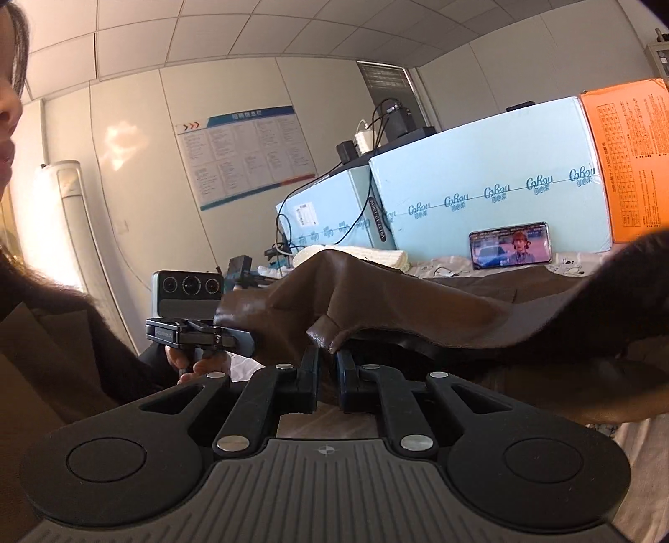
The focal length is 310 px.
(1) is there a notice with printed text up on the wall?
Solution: Yes, a notice with printed text is on the wall.
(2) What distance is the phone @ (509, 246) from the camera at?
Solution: Its depth is about 1.6 feet.
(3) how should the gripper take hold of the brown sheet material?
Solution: Pinch a raised fold gently
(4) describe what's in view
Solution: A black two-jaw gripper faces a crumpled brown sheet of material on a work surface, with a person holding a camera-equipped device on the left and light blue and orange boxes, a lit phone and a wall poster behind.
